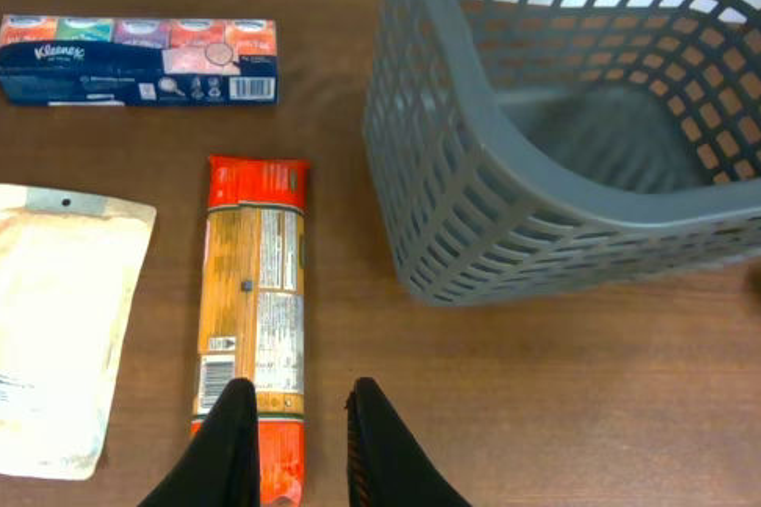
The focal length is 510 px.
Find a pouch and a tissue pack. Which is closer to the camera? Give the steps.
Pouch: at (27, 327), depth ~ 39.9 cm
Tissue pack: at (137, 75), depth ~ 48.8 cm
Compare the depths: 39.9 < 48.8
Closer to the camera: pouch
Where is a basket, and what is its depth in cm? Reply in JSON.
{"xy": [573, 210], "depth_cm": 19.2}
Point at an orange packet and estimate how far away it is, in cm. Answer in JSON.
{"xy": [257, 312], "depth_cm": 41.7}
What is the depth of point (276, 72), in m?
0.507
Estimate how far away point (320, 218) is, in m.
0.496
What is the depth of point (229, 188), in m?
0.469
